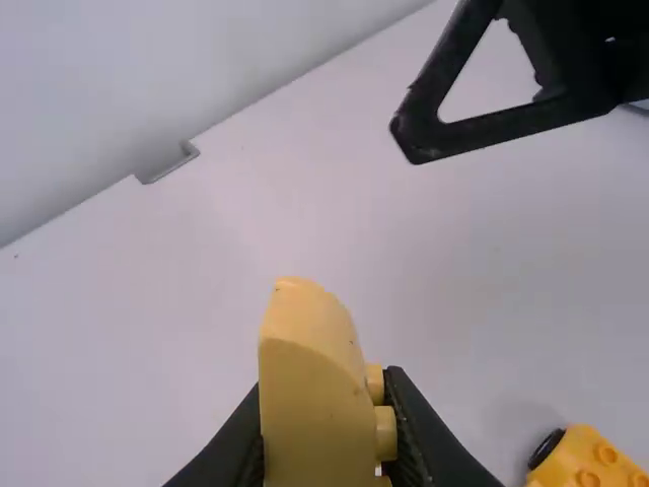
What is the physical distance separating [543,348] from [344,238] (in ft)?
0.524

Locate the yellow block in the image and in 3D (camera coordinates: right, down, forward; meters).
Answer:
(309,407), at (-0.004, 0.029, 0.071)

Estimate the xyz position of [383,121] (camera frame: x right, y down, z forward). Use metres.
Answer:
(0.052, -0.131, 0.409)

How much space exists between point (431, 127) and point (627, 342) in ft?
0.736

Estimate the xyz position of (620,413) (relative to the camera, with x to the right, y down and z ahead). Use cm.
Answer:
(16.3, 9.5, 22.3)

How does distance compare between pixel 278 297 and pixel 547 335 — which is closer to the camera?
pixel 278 297

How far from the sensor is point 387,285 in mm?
290

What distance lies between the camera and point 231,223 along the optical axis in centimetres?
34.3

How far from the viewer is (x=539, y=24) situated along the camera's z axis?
12.2 centimetres

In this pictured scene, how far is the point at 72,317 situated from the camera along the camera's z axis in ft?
0.988

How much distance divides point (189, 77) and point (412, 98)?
36.7 cm

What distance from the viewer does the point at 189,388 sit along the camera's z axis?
25.8 cm

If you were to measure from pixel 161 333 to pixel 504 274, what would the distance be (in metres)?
0.251

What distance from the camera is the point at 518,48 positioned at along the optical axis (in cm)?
46.9

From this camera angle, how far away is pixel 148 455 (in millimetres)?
235

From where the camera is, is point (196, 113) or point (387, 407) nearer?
point (387, 407)

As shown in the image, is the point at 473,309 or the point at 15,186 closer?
the point at 473,309

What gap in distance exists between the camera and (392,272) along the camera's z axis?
296 mm
